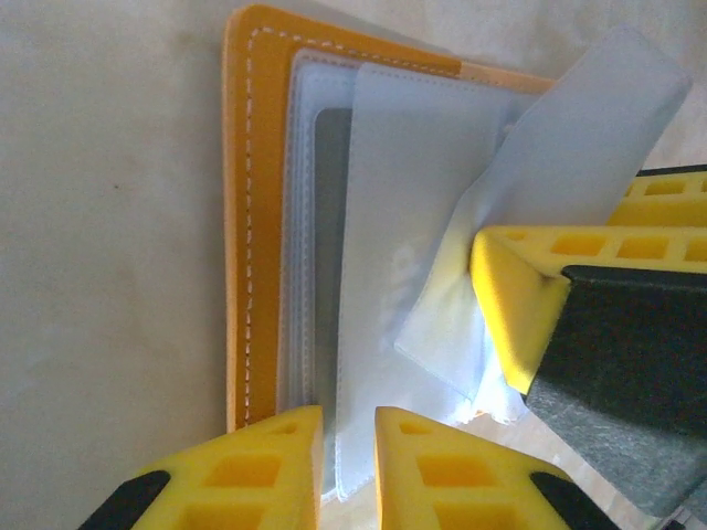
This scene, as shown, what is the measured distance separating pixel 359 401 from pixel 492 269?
4.3cm

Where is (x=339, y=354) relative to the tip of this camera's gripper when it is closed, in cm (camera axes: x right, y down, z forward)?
(-0.2, -1.6, -0.4)

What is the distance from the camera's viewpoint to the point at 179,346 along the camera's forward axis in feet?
0.259

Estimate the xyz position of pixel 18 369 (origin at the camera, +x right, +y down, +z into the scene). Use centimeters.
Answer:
(-4.9, 1.5, 6.5)

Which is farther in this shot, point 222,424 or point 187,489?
point 222,424

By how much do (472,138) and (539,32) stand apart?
0.146ft

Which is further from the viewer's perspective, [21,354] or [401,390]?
[401,390]

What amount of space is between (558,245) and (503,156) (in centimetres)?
2.8

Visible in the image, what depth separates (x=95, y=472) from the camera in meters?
0.075

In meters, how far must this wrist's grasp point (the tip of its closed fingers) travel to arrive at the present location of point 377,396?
0.011

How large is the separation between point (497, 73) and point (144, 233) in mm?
93

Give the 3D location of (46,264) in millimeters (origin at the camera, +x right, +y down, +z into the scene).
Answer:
(-44, -1, 64)

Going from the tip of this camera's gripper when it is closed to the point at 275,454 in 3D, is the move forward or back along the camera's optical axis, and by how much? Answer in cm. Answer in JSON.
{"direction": "back", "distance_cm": 2.4}

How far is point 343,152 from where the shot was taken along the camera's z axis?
0.262 ft

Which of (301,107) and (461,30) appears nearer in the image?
(301,107)

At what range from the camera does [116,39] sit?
0.062 m

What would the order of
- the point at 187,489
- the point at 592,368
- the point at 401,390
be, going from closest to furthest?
1. the point at 187,489
2. the point at 592,368
3. the point at 401,390

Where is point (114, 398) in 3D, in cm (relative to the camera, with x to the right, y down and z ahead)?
(-4.0, 2.2, 7.4)

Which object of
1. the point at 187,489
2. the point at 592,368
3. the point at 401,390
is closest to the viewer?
the point at 187,489

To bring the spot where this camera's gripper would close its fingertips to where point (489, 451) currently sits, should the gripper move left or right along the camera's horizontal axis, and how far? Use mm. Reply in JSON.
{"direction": "right", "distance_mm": 22}

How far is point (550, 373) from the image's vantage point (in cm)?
8.8

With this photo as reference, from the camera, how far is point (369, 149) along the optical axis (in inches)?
3.27

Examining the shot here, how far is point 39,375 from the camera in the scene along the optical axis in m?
0.067

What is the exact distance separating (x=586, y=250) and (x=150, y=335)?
8.8 cm

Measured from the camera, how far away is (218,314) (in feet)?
0.269

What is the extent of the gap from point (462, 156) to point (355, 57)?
0.114 ft

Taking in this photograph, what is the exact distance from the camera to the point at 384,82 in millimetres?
83
